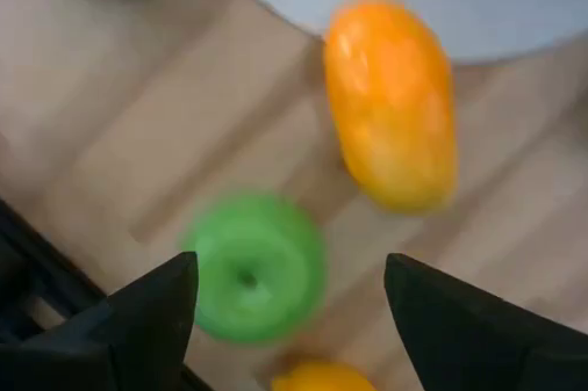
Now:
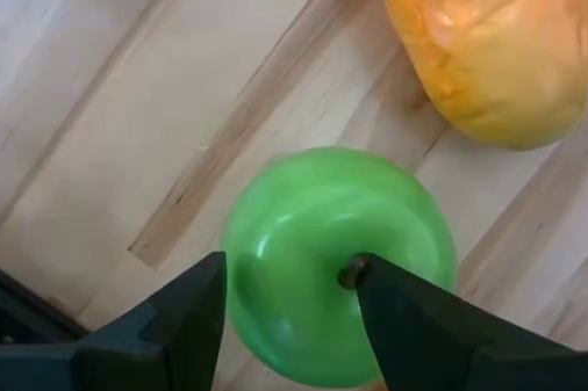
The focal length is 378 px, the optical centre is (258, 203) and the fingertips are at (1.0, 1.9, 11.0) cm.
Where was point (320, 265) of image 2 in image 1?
[239, 272]
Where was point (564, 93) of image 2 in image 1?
[422, 192]
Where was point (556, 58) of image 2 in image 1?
[416, 172]
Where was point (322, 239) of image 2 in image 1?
[238, 257]
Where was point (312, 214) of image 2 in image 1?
[230, 241]
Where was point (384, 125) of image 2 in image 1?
[321, 175]
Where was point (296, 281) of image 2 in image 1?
[219, 280]
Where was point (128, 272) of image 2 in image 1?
[123, 243]
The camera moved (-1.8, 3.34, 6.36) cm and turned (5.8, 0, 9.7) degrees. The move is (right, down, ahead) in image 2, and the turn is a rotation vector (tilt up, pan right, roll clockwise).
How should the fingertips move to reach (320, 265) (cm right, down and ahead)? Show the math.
In image 1: (239, 272)
Lens distortion: small
Corrected for the turn = (239, 272) rotated by (-5.8, 0, -9.7) degrees = (254, 315)
Disparity in x = 254 - 320 = -66 px
Pixels from centre = 254 - 258 = -4 px
Depth = (focal length * move right - pixels from centre * move ahead) / disparity = (378 * (-1.8) - (-4) * 6.36) / (-66) = (-680.4 - (-25.44)) / (-66) = -654.96 / (-66) = 9.9 cm
Right of the camera = (x - centre x) * depth / focal length = (320 - 258) * 9.9 / 378 = 1.6 cm
Down from the camera = (y - centre y) * depth / focal length = (265 - 203) * 9.9 / 378 = 1.6 cm
Offset = (right, down, depth) - fingertips = (1.6, 1.6, 9.9) - (1.0, 1.9, 11.0) = (0.6, -0.3, -1.1) cm
Between the fingers? yes
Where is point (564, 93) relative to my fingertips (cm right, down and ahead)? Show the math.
In image 1: (422, 192)
Lens distortion: small
Corrected for the turn = (422, 192) rotated by (-5.8, 0, -9.7) degrees = (421, 203)
Disparity in x = 421 - 564 = -143 px
Pixels from centre = 421 - 258 = 163 px
Depth = (focal length * move right - pixels from centre * move ahead) / disparity = (378 * (-1.8) - 163 * 6.36) / (-143) = (-680.4 - 1036.68) / (-143) = -1717.08 / (-143) = 12.0 cm
Right of the camera: about 9.9 cm
Down from the camera: about -3.6 cm
Offset = (right, down, depth) - fingertips = (9.9, -3.6, 12.0) - (1.0, 1.9, 11.0) = (8.9, -5.5, 1.0) cm
Between the fingers? no
